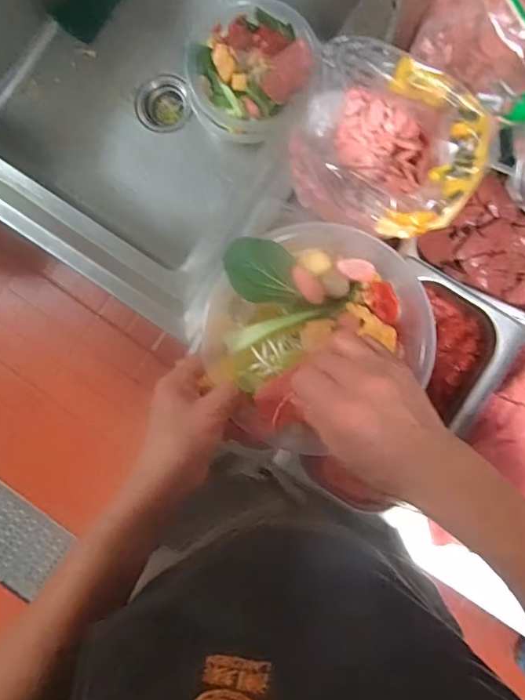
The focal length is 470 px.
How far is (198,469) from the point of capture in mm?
408

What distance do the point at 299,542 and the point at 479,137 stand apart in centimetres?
43.3

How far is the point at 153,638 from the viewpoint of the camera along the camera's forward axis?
285mm

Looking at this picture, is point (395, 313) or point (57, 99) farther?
point (57, 99)

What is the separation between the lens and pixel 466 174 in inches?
18.73

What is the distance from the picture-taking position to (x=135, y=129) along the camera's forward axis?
36.30 inches

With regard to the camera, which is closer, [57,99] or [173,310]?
[173,310]

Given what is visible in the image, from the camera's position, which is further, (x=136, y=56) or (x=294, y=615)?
(x=136, y=56)

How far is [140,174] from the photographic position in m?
0.929

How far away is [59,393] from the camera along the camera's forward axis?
1547 millimetres

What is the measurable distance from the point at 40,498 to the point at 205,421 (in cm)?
137.1

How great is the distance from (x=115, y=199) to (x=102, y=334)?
2.222ft

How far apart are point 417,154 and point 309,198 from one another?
0.467 feet

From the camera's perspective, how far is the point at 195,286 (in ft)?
2.165

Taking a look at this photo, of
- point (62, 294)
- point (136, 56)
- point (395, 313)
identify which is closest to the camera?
point (395, 313)

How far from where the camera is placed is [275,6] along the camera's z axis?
2.586ft

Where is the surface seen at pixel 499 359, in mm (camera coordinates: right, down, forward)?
(297, 11, 586)

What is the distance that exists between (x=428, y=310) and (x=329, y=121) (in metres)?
0.209

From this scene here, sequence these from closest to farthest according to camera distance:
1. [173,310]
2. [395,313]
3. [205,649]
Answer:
[205,649], [395,313], [173,310]

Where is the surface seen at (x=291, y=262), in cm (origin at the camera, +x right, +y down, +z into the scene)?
(3.0, -8.9, 47.9)

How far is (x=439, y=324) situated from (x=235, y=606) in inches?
17.96

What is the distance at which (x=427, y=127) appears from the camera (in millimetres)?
549

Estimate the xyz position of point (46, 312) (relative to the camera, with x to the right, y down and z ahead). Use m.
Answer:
(-0.687, -0.122, 1.518)
